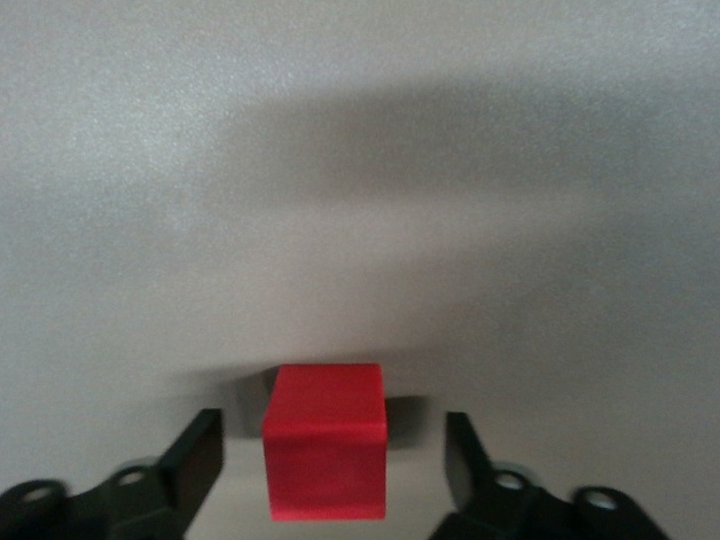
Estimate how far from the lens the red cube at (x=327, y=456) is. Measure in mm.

~129 millimetres

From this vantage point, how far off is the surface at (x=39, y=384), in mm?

~159 millimetres

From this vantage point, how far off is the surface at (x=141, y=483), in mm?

~108 millimetres

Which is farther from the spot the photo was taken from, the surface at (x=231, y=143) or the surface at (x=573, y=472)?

the surface at (x=573, y=472)

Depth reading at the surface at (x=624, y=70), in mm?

~127 millimetres

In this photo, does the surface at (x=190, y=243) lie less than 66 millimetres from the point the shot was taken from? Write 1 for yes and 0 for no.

0

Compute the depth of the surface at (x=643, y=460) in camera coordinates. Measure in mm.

~165 millimetres

